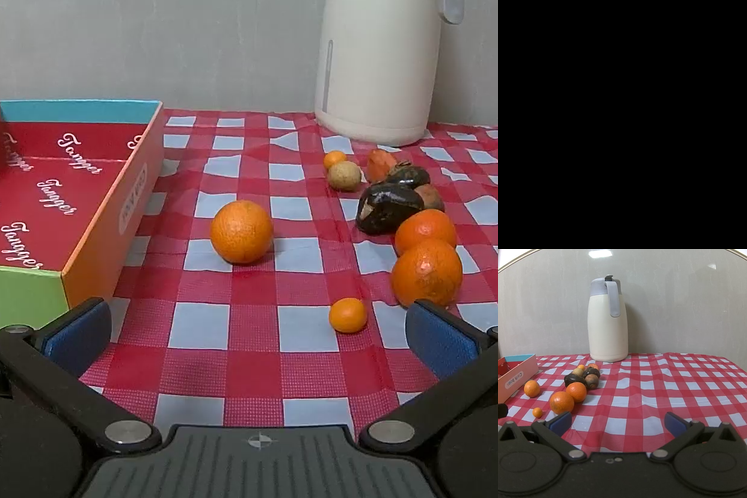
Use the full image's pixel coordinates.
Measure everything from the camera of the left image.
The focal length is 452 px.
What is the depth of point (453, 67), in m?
0.561
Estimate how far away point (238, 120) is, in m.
0.509
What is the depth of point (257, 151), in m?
0.435
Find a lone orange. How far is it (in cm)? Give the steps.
Location: (241, 231)
Edge pixels: (241, 199), (241, 264)
Span in pixels = 264 - 199 = 65 px
Actual span: about 3.9 cm
Depth = focal length * actual span / span in pixels = 452 * 3.9 / 65 = 27.1 cm
